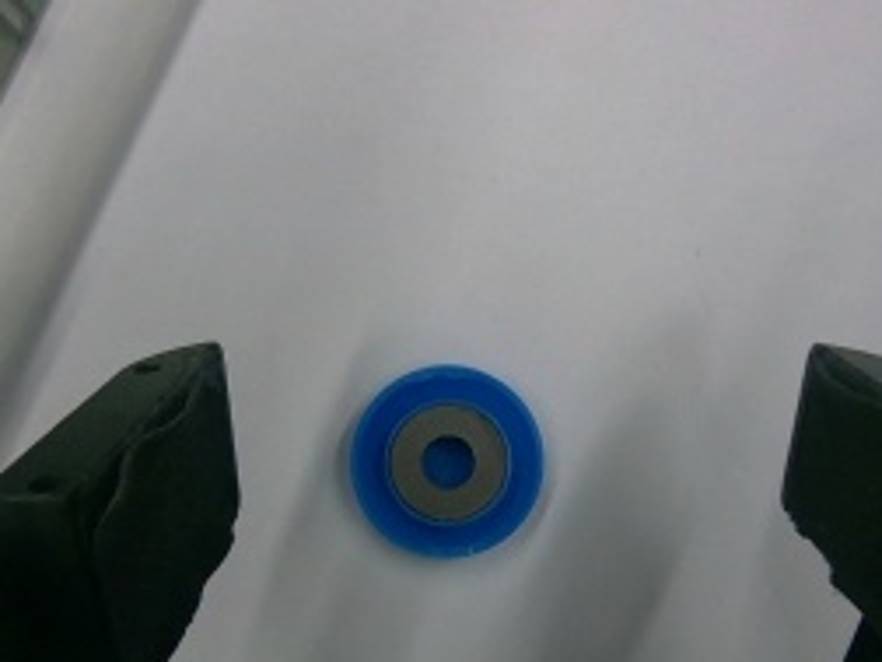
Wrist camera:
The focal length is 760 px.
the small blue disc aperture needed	29 mm
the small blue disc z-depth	119 mm
